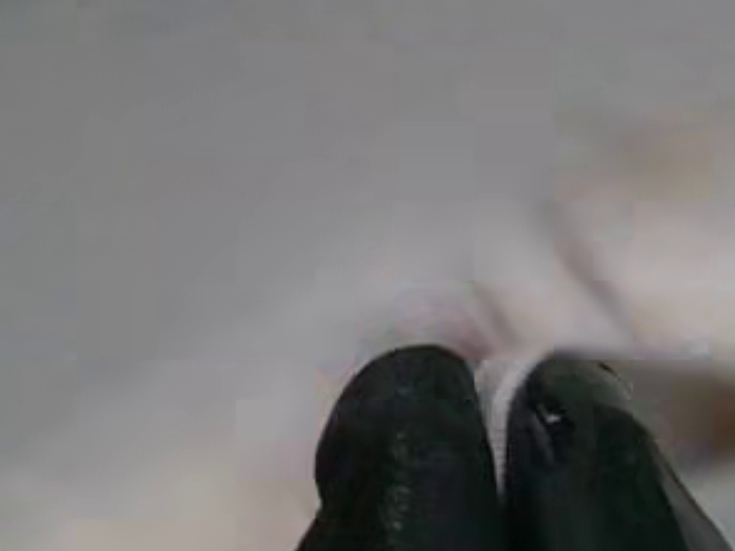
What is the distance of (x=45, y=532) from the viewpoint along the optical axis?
218 mm

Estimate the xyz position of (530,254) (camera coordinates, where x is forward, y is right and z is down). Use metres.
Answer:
(0.216, 0.035, -0.004)

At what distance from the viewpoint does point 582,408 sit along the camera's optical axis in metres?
0.078

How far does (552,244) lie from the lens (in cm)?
21.7

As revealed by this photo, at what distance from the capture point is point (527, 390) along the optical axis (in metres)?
0.086

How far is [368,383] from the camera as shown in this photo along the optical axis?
8.8cm

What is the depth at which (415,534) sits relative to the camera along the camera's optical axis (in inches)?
2.56

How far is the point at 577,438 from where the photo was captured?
0.244 ft

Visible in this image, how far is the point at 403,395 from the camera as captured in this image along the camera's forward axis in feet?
0.269

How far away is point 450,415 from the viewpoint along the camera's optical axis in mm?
79

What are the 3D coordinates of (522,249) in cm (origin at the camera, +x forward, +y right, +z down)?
(21.9, 3.3, -0.5)

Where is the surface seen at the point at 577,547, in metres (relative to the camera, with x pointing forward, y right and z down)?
(0.064, 0.013, 0.018)
